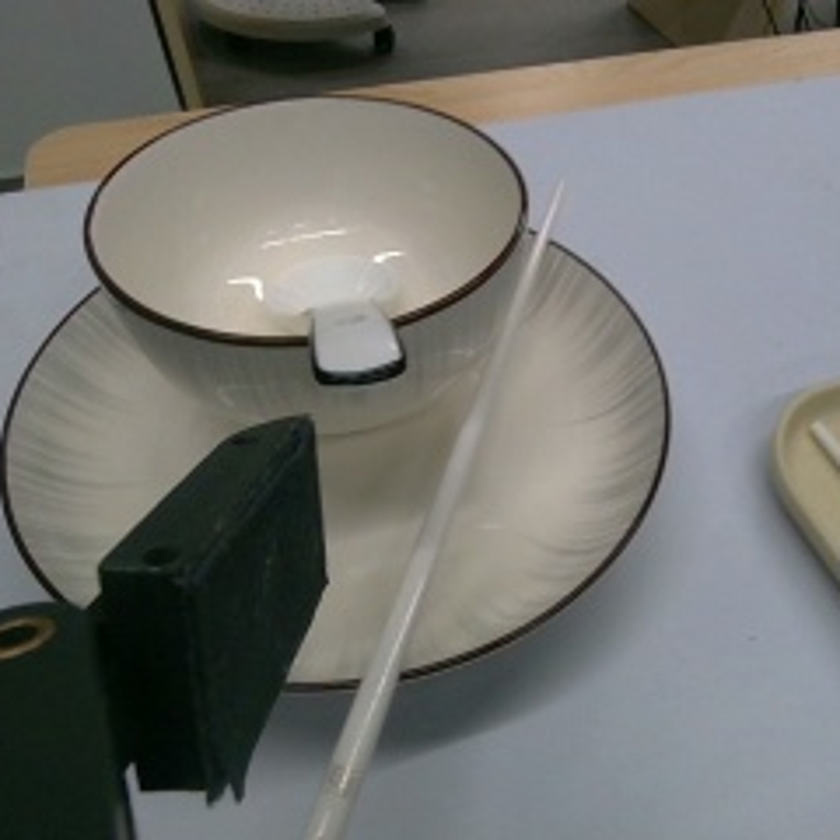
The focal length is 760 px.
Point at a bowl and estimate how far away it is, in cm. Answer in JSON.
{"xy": [306, 225], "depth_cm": 24.8}
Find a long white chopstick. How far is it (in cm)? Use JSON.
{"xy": [376, 684], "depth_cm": 15.3}
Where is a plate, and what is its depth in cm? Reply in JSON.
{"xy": [110, 432], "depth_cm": 22.4}
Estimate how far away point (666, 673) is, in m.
0.195
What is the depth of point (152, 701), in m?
0.067
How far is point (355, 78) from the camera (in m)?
1.569
